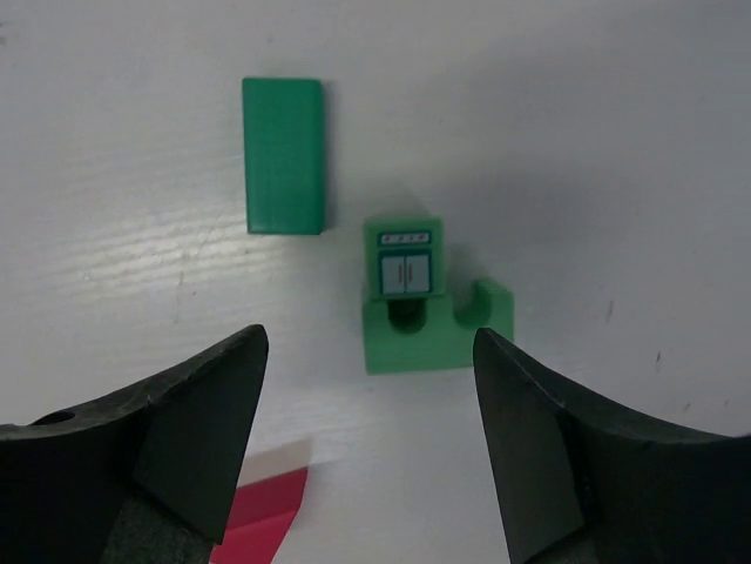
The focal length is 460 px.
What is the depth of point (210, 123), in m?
0.188
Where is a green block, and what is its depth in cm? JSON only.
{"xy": [283, 108], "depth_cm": 17.6}
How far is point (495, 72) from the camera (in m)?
0.190
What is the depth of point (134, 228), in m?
0.195
